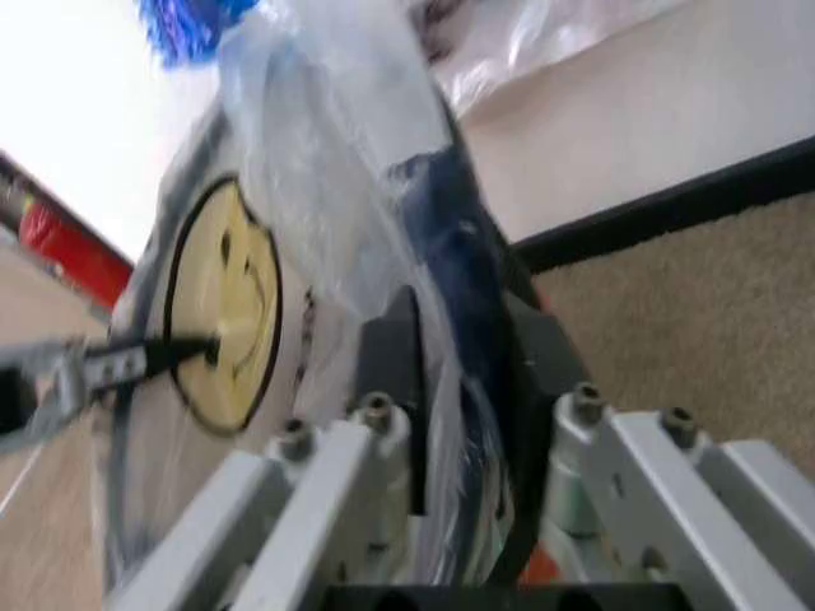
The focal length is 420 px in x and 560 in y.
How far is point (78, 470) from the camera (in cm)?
119.4
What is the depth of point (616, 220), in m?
0.481
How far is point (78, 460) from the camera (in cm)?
122.9
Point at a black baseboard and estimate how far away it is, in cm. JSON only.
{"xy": [777, 175], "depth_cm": 40.4}
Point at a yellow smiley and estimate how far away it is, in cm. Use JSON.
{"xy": [224, 295], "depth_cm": 24.2}
